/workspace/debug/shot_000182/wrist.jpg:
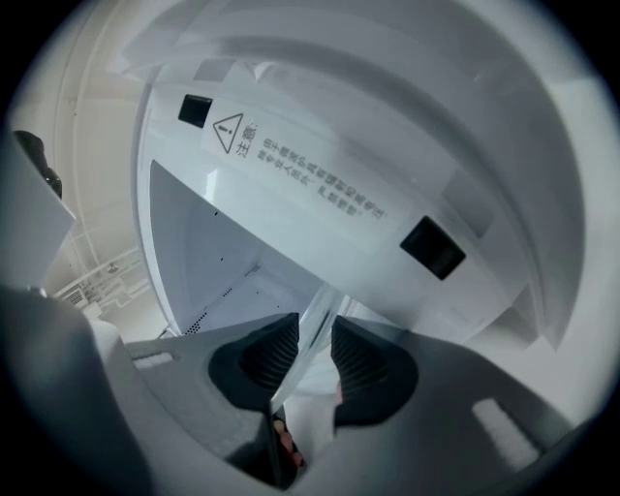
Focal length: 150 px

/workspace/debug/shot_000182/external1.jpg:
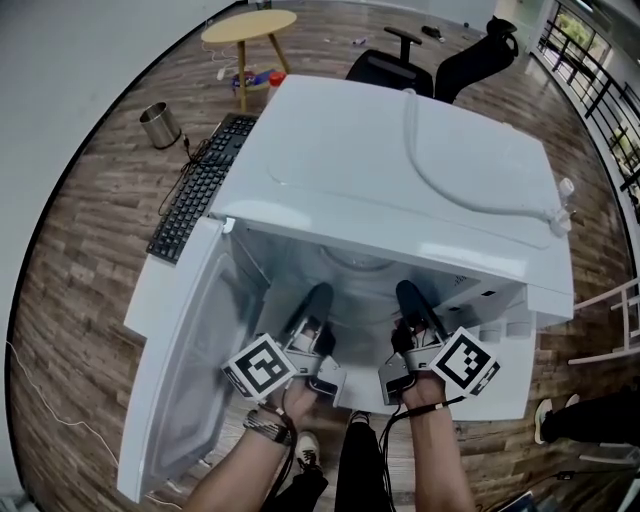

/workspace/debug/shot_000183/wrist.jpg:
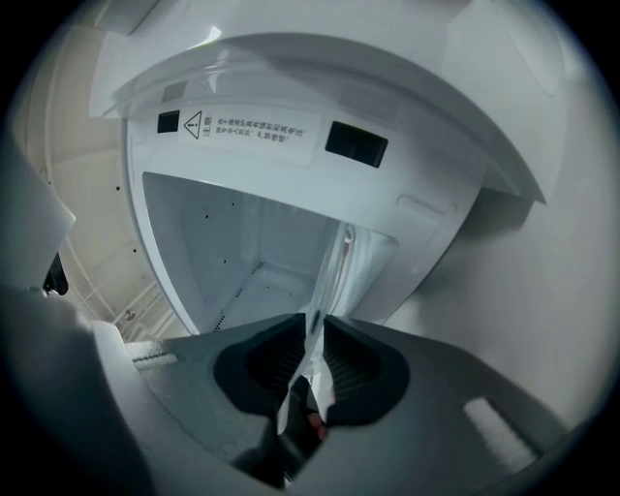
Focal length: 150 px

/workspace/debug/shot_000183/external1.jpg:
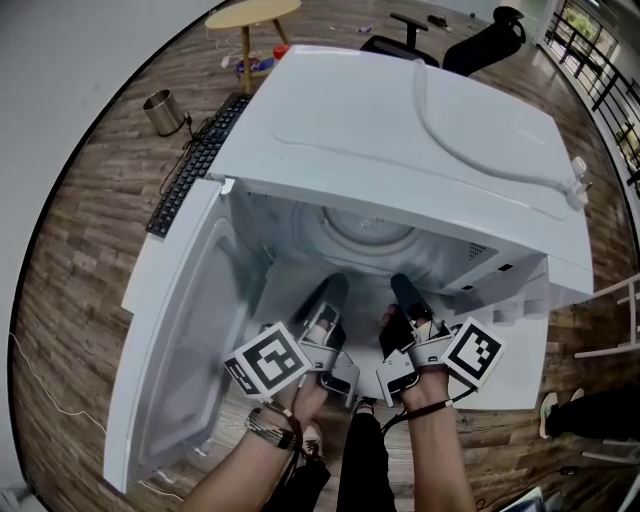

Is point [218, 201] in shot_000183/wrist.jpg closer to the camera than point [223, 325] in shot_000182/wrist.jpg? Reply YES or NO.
YES
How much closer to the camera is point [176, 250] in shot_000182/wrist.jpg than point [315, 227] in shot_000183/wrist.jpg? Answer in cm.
22 cm
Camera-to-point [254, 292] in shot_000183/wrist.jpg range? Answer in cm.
32 cm
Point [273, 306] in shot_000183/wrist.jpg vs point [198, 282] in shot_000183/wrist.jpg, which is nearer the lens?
point [198, 282] in shot_000183/wrist.jpg
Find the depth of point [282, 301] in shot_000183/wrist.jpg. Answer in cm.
33 cm
